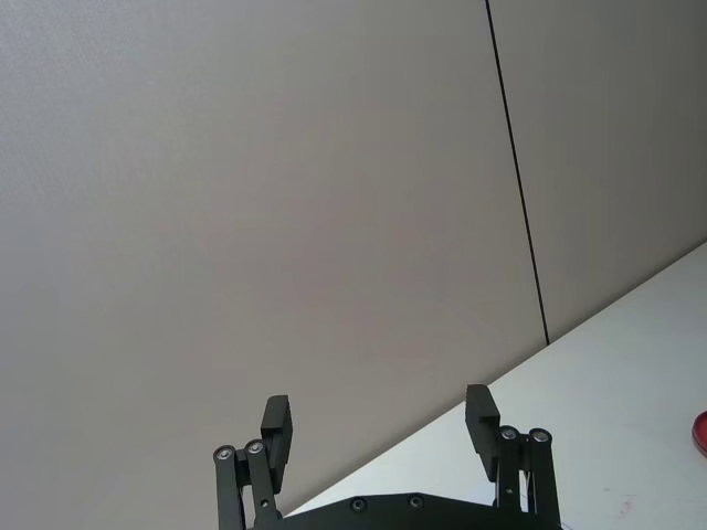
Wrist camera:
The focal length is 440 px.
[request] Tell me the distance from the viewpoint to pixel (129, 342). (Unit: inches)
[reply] Its depth is about 13.6 in.
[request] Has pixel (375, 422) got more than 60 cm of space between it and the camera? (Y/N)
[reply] N
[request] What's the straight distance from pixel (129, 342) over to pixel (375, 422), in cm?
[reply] ~25.5 cm
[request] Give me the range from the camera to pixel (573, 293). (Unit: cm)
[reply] 57.2 cm from the camera.
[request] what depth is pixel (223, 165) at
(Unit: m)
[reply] Somewhere near 0.358 m.
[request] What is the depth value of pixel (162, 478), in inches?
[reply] It's about 14.7 in away.
